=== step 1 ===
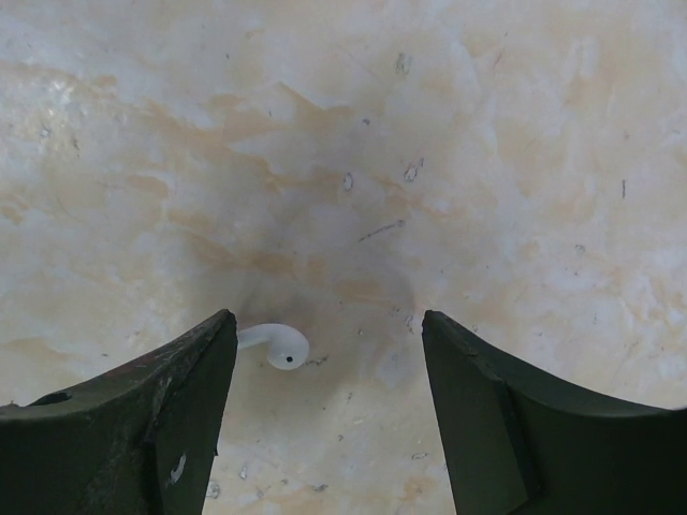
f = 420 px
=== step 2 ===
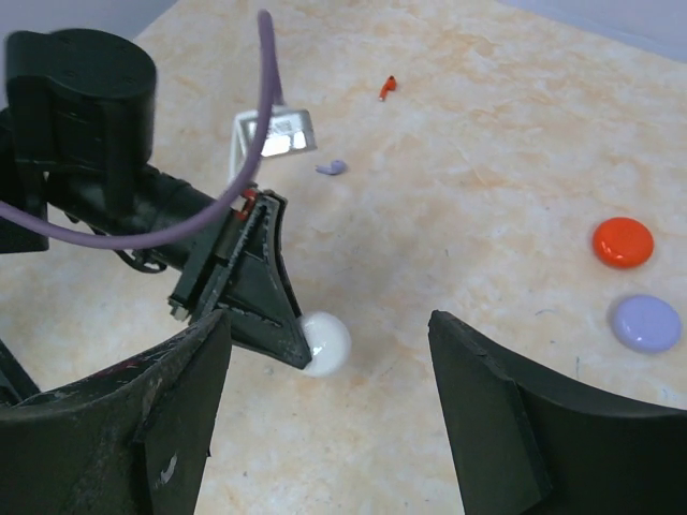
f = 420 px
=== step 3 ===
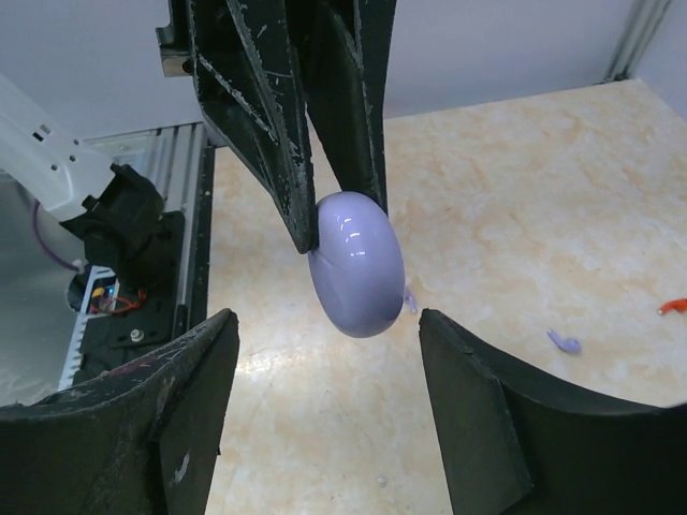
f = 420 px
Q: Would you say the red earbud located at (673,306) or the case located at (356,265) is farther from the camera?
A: The red earbud.
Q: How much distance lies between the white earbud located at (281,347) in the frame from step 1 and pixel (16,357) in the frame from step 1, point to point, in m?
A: 0.092 metres.
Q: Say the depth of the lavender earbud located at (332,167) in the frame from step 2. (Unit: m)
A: 0.472 metres.
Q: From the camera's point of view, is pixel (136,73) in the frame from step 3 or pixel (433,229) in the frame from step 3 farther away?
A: Pixel (136,73) in the frame from step 3.
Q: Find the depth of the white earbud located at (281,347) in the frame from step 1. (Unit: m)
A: 0.156 metres.
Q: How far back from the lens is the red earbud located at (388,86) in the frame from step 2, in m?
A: 0.506 metres.
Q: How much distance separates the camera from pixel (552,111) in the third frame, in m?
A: 0.652 metres.
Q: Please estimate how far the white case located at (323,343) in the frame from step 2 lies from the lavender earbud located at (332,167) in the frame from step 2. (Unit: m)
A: 0.238 metres.
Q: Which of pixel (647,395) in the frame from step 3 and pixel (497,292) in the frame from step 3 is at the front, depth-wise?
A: Pixel (647,395) in the frame from step 3.
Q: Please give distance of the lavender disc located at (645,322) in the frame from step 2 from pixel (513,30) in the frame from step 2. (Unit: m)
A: 0.384 metres.
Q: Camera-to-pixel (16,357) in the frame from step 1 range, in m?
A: 0.145 metres.
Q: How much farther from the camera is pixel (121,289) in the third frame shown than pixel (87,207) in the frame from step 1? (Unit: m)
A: 0.358 metres.
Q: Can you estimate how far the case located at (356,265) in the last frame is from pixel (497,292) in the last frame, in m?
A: 0.389 metres.
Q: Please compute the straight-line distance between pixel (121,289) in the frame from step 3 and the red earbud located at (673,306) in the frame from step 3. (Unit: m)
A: 0.616 metres.
